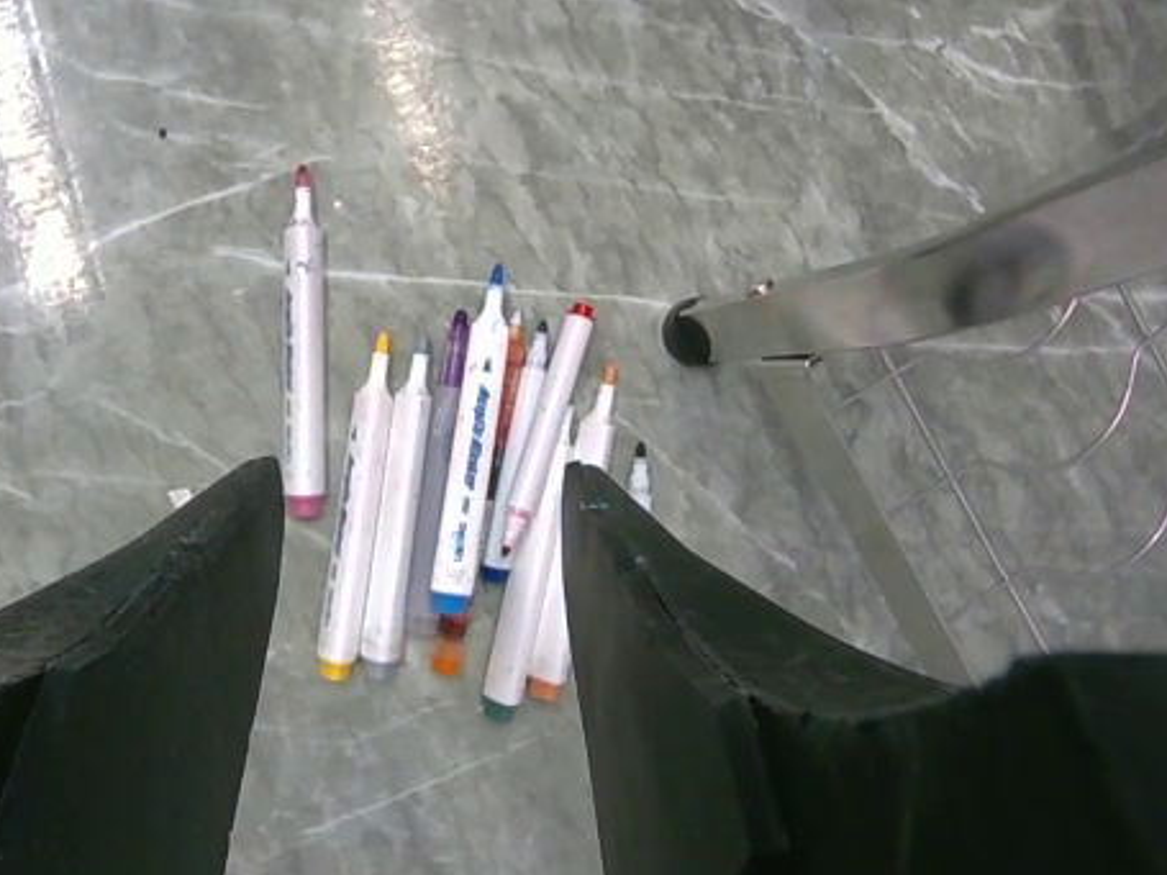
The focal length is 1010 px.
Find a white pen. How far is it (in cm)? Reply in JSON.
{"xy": [373, 406], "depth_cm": 32.6}
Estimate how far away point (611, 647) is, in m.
0.10
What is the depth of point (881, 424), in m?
0.35
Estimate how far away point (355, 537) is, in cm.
32.2
